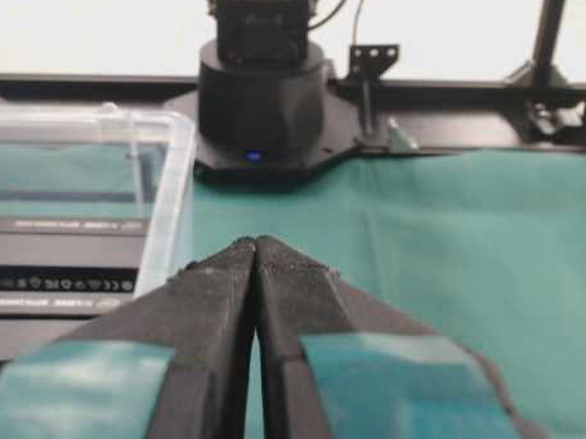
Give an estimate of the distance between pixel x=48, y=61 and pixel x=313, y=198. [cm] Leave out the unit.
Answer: 183.9
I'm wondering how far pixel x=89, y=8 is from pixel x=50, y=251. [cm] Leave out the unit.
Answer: 252.2
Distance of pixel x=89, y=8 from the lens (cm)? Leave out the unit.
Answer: 281.9
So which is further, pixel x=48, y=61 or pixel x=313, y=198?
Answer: pixel x=48, y=61
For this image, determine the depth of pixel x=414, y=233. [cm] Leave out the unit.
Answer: 73.2
